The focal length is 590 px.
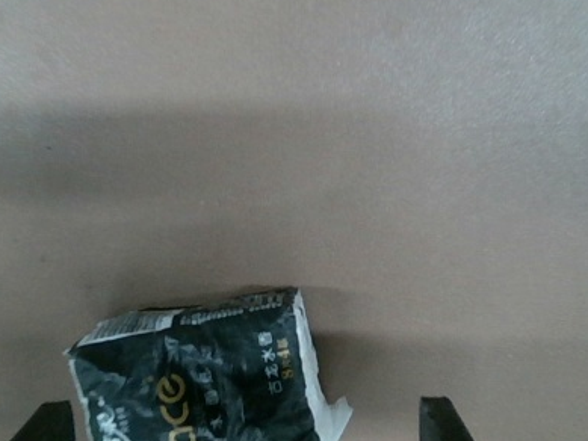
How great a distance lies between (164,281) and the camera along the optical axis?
7.71 inches

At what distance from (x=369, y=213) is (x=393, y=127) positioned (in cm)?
2.8

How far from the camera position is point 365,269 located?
0.191m

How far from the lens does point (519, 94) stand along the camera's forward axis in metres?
0.177

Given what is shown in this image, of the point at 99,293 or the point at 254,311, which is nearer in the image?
the point at 254,311

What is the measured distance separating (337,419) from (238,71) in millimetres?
116

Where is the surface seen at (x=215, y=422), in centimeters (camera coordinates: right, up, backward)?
(-2.2, -5.6, -16.5)

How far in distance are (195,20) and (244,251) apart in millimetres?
75

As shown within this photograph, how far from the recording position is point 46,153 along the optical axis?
0.189 meters

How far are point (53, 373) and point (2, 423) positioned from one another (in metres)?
0.029

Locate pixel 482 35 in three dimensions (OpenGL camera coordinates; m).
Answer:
(0.057, 0.056, -0.174)

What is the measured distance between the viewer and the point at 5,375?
0.674 ft

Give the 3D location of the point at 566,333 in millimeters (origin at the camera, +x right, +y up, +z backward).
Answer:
(89, -37, -192)

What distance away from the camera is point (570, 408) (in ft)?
0.650

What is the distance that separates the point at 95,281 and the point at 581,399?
167mm

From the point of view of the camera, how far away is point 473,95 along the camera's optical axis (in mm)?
178

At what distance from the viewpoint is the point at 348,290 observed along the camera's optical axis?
0.193 meters

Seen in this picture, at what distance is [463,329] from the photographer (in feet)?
0.636

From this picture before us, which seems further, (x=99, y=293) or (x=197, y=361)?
(x=99, y=293)

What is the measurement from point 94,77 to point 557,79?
14.3 cm
